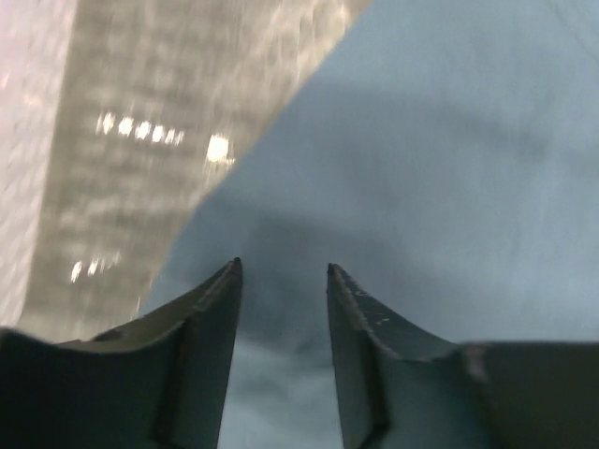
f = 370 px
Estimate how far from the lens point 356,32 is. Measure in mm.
142 mm.

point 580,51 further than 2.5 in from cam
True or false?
True.

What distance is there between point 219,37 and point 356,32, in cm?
5.3 cm.

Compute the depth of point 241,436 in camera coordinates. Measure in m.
0.175 m.

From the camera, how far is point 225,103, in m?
0.143 m.

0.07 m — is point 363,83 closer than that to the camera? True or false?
False.

